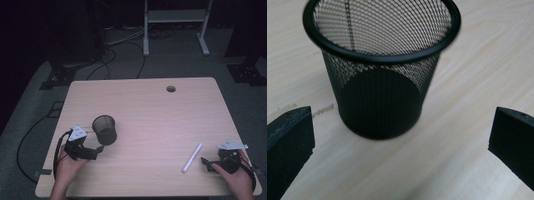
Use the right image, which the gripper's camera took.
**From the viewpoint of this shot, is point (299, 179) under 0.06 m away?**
No

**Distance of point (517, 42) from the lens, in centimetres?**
Around 27 cm

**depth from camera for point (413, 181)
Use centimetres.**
Around 15 cm

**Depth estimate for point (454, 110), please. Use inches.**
Around 8 in

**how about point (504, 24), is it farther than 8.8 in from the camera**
Yes

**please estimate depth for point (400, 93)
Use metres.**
Around 0.13 m

